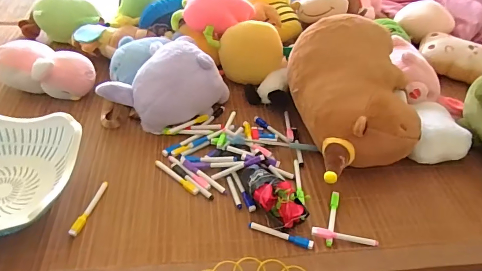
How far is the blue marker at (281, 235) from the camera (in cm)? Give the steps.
Opposite edges: (249, 222), (313, 246)
True span across the view ~ 11.6 cm
Apparent span = sqrt((313 - 249)**2 + (246 - 222)**2) = 68 px
Focal length ~ 360 px
Depth = focal length * true span / apparent span = 360 * 11.6 / 68 = 61.4 cm
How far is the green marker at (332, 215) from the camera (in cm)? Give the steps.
Opposite edges: (336, 191), (329, 247)
True span across the view ~ 10.0 cm
Apparent span = sqrt((336 - 329)**2 + (247 - 191)**2) = 56 px
Depth = focal length * true span / apparent span = 360 * 10.0 / 56 = 64.3 cm
